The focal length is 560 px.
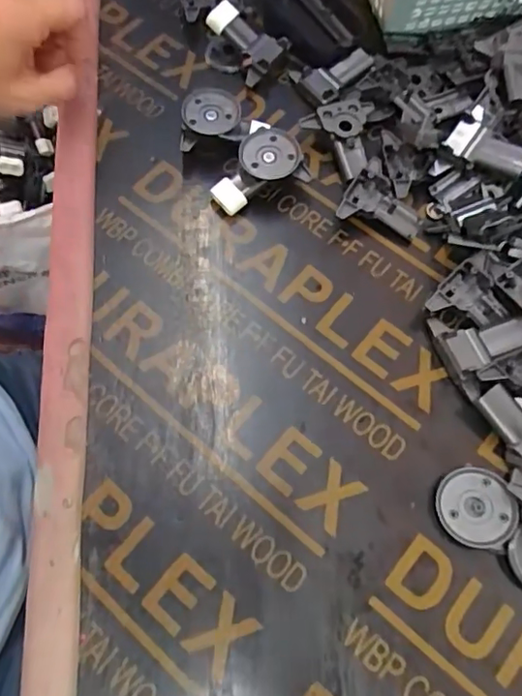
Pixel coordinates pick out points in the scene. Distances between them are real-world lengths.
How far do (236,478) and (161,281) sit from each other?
0.143 meters

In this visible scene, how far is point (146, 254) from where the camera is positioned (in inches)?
15.28

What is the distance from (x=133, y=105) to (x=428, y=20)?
250mm

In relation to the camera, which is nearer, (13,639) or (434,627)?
(434,627)

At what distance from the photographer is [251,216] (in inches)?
15.94

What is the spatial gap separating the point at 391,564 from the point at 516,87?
13.91 inches

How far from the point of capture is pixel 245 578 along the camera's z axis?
0.319 m

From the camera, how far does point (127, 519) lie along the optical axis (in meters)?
0.324

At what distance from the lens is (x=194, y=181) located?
0.411 meters

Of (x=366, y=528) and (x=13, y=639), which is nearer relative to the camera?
(x=366, y=528)

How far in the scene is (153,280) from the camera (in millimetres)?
380

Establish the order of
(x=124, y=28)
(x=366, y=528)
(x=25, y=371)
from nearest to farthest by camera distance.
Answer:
(x=366, y=528), (x=124, y=28), (x=25, y=371)

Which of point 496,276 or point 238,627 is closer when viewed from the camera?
point 238,627

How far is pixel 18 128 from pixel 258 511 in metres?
0.515

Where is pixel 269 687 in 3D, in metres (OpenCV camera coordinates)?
(0.004, 0.180, 0.302)

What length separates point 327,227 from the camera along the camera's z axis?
0.407m

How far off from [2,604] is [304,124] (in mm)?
419

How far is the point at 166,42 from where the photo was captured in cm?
46.0

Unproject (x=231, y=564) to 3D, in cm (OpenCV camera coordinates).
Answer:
(-1.7, 12.3, 32.0)

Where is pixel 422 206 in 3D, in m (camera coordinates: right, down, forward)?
(0.118, -0.104, 0.418)

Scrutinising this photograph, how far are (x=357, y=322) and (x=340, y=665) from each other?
201mm

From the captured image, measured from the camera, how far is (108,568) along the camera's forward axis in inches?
12.36

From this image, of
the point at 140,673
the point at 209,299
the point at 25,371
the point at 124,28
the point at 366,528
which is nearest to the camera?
the point at 140,673
